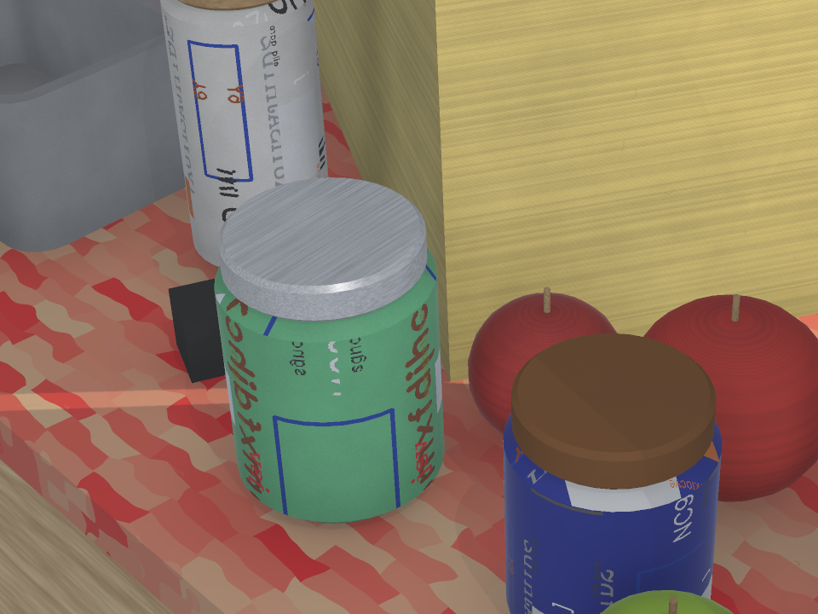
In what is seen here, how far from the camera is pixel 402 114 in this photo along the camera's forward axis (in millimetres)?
733

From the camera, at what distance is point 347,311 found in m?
0.608

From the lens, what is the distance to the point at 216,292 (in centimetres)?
63.6

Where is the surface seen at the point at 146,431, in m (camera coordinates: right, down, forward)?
(-0.105, 0.050, 0.715)

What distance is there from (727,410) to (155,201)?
342 mm

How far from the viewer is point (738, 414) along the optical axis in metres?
0.621

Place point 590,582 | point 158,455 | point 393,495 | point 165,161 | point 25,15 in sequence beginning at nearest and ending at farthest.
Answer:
1. point 590,582
2. point 393,495
3. point 158,455
4. point 165,161
5. point 25,15

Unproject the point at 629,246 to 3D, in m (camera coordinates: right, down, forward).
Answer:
(0.088, -0.024, 0.715)

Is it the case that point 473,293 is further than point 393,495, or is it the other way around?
point 473,293

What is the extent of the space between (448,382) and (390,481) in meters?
0.089

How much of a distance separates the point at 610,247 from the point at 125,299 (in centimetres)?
22.1

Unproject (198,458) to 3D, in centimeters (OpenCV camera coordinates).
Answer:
(-8.2, 5.9, 70.0)

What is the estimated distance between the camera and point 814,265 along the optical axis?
0.744 m

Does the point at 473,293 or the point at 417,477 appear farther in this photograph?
the point at 473,293

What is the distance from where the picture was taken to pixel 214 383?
0.739m

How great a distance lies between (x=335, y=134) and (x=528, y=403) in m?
0.363

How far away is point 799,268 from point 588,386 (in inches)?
8.07

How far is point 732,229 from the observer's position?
723 millimetres

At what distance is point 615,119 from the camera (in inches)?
26.77

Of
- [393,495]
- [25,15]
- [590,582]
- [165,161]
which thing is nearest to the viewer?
[590,582]

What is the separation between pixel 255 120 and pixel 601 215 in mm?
153

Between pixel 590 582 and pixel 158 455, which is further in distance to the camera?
pixel 158 455

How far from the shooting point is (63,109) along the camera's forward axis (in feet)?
2.613
